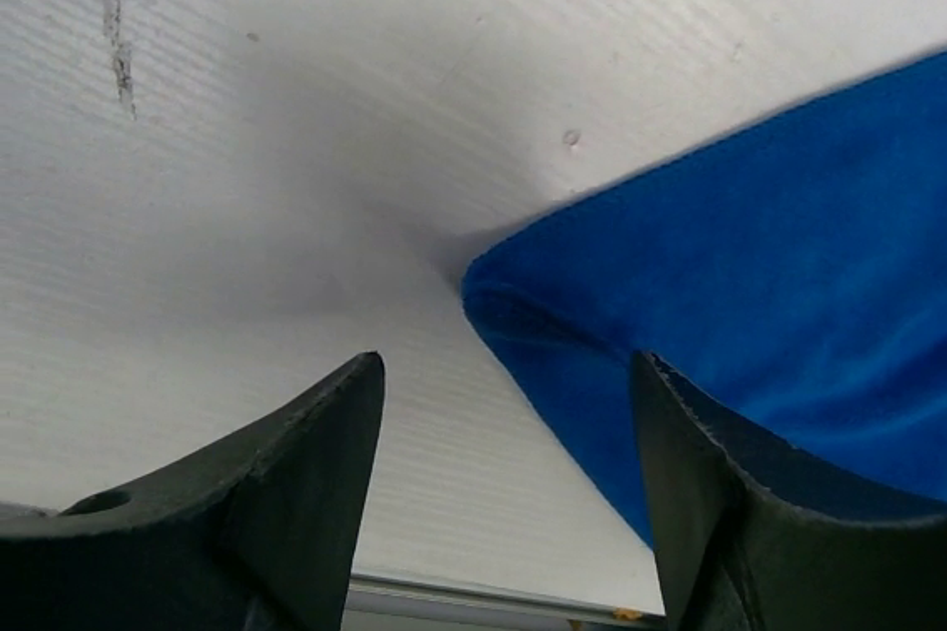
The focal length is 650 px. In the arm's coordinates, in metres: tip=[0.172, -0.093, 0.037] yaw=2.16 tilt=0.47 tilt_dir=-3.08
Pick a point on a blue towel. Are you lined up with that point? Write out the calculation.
Blue towel: pixel (845, 267)
Going straight down, the gripper lands at: (486, 305)
Offset right in the picture ≈ 0.112 m
Offset up in the picture ≈ -0.003 m
Picture right, in the arm's axes = (cos(yaw), sin(yaw)) = (cos(2.16), sin(2.16)) = (-0.556, 0.831)
Picture up, in the arm's axes = (-sin(yaw), cos(yaw)) = (-0.831, -0.556)
Move = offset right * picture right + offset up * picture up = 0.112 * (-0.556, 0.831) + (-0.003) * (-0.831, -0.556) = (-0.060, 0.095) m
New position = tip + move = (0.172, -0.093) + (-0.060, 0.095) = (0.112, 0.002) m
Distance to move = sqrt((-0.060)^2 + 0.095^2) = 0.112 m
Lined up (within 0.02 m)? 0.112 >= 0.02, so no
